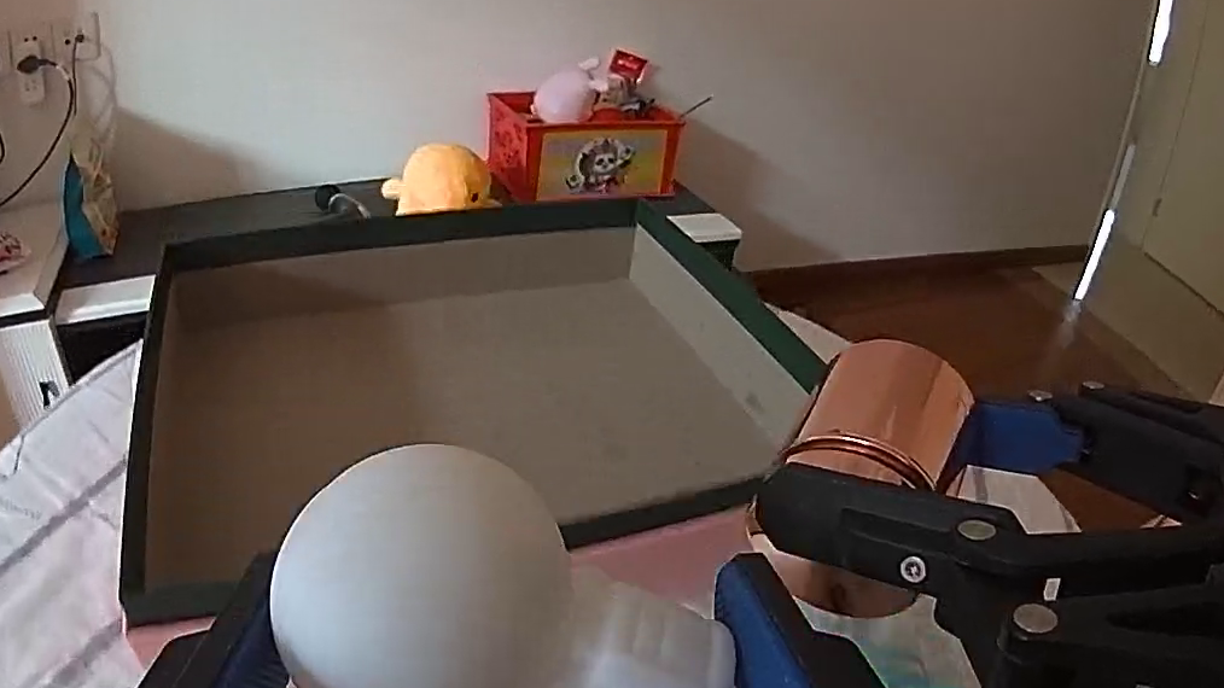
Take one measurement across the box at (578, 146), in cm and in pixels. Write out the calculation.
Physical size ≈ 36.8 cm
Endpoints: (488, 146), (678, 146)
Apparent size = 678 - 488 = 190 px
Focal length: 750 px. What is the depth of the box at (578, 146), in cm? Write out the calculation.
Distance from the camera = focal length × physical size / apparent size = 750 × 36.8 / 190 = 145.3 cm
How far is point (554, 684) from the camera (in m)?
0.095
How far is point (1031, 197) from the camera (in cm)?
219.9
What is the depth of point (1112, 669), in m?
0.070
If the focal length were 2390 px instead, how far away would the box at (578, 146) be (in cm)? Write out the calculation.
Distance from the camera = focal length × physical size / apparent size = 2390 × 36.8 / 190 = 462.9 cm
